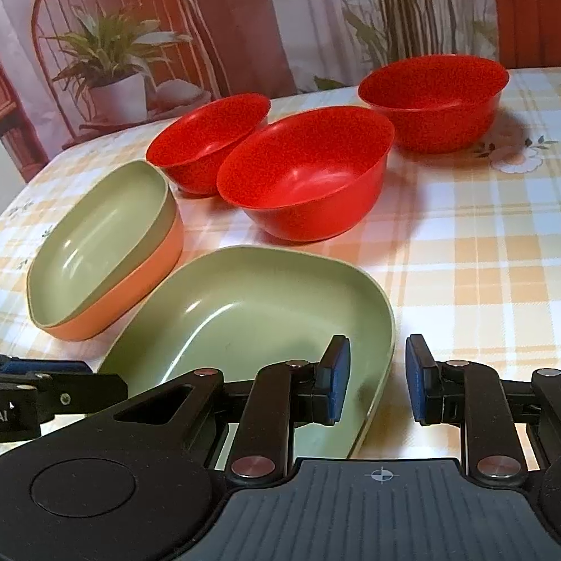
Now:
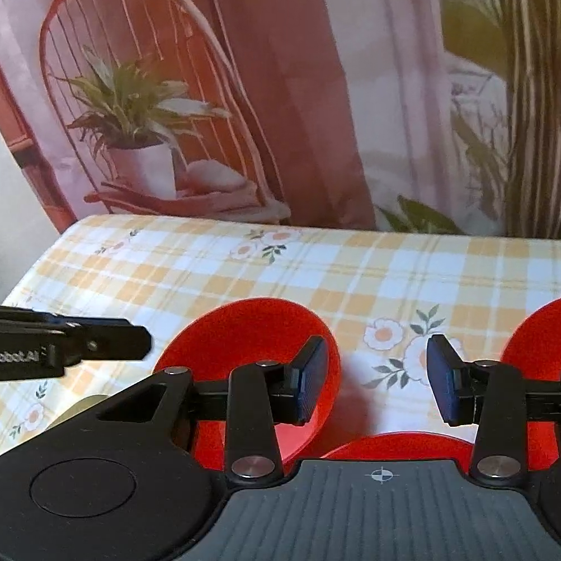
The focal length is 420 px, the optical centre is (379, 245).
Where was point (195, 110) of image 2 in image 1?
[165, 39]
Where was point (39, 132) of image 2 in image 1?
[23, 94]
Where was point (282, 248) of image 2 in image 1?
hidden
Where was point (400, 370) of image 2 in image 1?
hidden
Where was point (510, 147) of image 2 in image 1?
[384, 24]
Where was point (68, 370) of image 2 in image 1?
[72, 212]
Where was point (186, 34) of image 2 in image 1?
out of view
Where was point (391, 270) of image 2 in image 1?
[307, 101]
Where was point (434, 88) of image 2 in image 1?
out of view
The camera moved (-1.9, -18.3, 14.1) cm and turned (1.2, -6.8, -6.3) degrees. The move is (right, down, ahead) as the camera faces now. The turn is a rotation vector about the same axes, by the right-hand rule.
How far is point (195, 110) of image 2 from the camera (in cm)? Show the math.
In image 1: (165, 39)
Lens distortion: too large to triangulate
Estimated depth ≈ 43.2 cm
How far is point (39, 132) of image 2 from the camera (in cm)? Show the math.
In image 1: (23, 94)
Lens distortion: too large to triangulate
Estimated depth ≈ 57.0 cm
